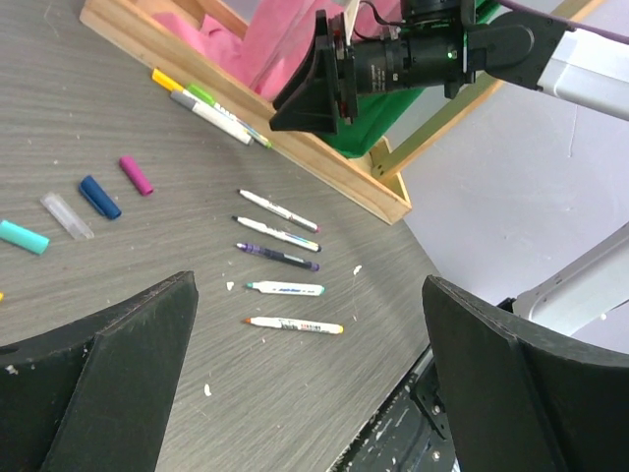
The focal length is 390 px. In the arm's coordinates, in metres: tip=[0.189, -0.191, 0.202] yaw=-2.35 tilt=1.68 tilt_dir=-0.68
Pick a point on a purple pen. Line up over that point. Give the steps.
Purple pen: at (271, 255)
Spot straight below the gripper: (115, 429)
Offset right in the image ≈ 0.094 m
Offset up in the image ≈ 0.215 m
Image right, in the arm's axes = (cos(yaw), sin(yaw)) = (cos(-2.35), sin(-2.35)) = (-0.703, -0.711)
Image up, in the arm's axes = (-sin(yaw), cos(yaw)) = (0.711, -0.703)
Move = offset right × image right + offset up × image up = 0.094 × (-0.703, -0.711) + 0.215 × (0.711, -0.703) = (0.087, -0.218) m
Target = tip + move = (0.189, -0.191) + (0.087, -0.218) = (0.276, -0.409) m
Length of the move = √(0.087² + (-0.218)²) = 0.235 m
Lined up before the move (within 0.02 m)? 0.235 ≥ 0.02, so no
